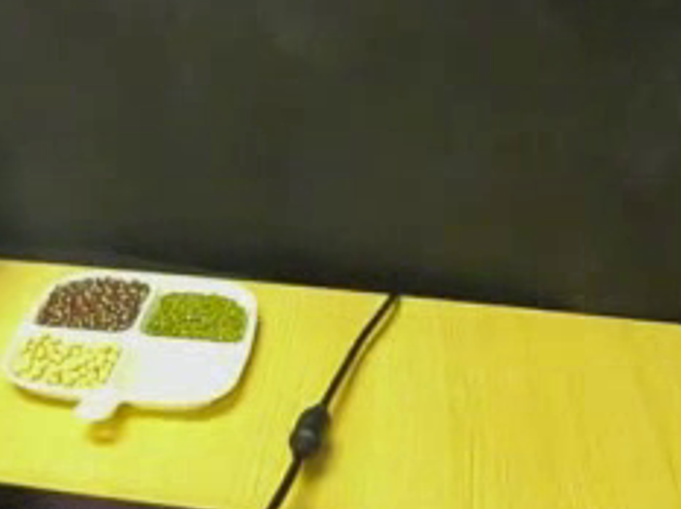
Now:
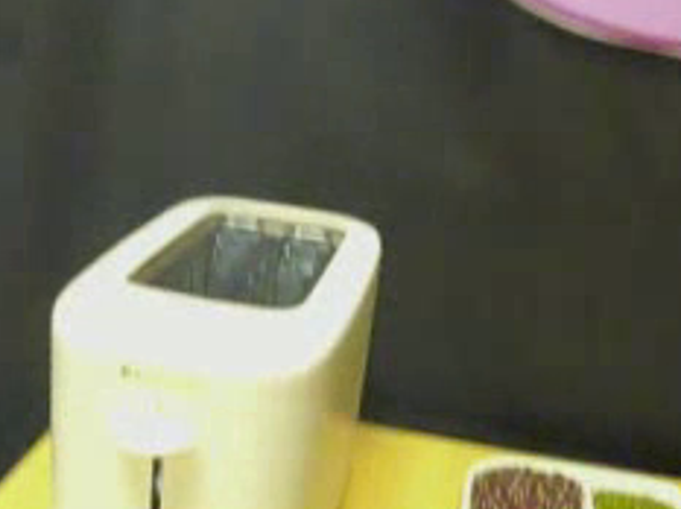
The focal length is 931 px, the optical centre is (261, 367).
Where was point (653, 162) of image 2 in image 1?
[162, 12]
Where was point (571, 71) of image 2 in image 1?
out of view
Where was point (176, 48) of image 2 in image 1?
out of view
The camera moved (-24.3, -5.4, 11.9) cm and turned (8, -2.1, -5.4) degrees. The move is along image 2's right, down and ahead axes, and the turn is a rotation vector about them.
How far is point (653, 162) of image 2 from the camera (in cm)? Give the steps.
Match in image 1: (162, 12)
Lens distortion: too large to triangulate
Depth by eye ≈ 48.2 cm
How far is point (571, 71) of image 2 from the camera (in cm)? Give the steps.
Match in image 1: out of view, so can't triangulate
Depth by eye ≈ 47.3 cm
